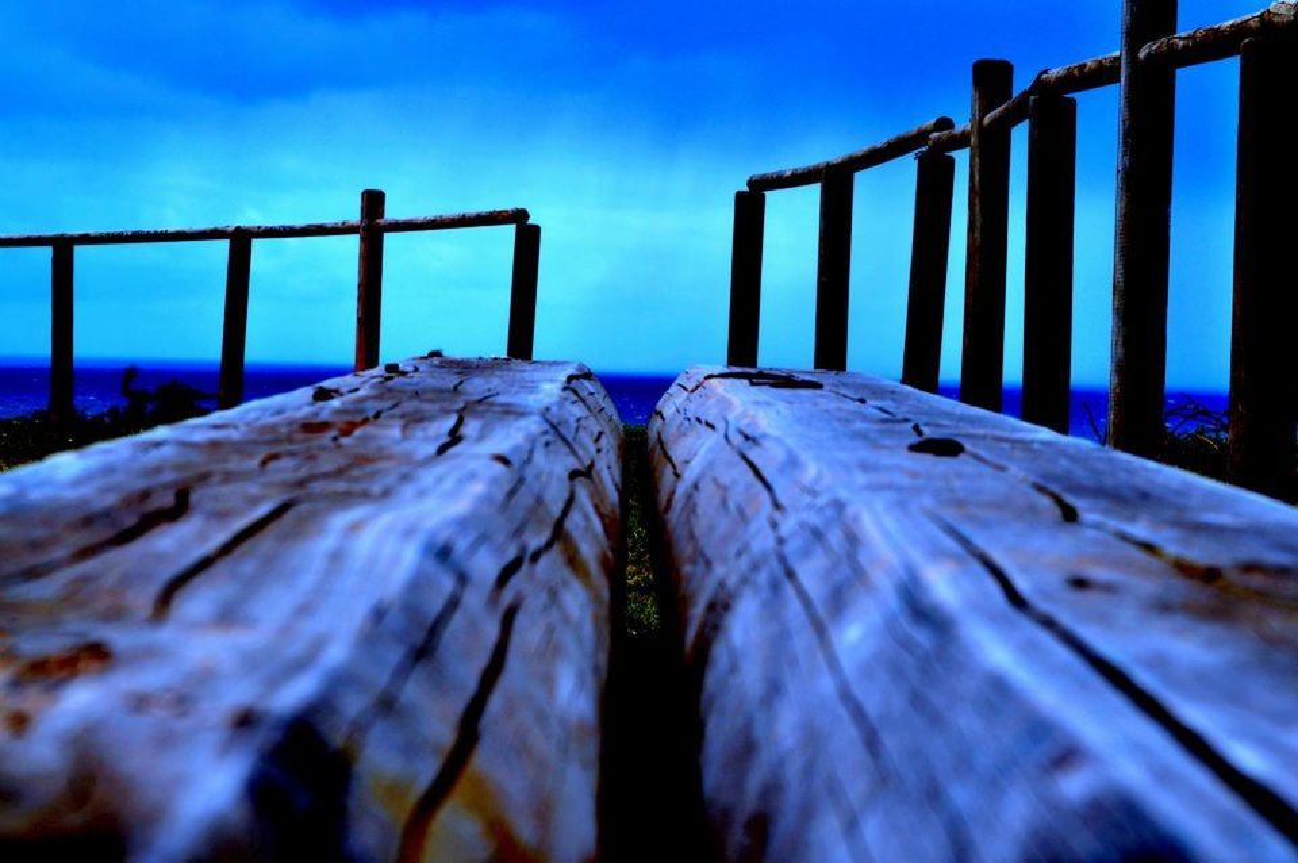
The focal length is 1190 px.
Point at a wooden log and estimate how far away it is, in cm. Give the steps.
Pixel: (987, 241)
Edge pixels: (982, 406), (993, 60)
Size in pixels = √((993 − 982)² + (406 − 60)²) = 346 px
True size ≈ 105.0 cm
Distance = focal length × true size / size in pixels = 1190 × 105.0 / 346 = 361.1 cm
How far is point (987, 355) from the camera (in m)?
3.626
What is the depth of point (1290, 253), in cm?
274.5
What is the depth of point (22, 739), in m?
1.246
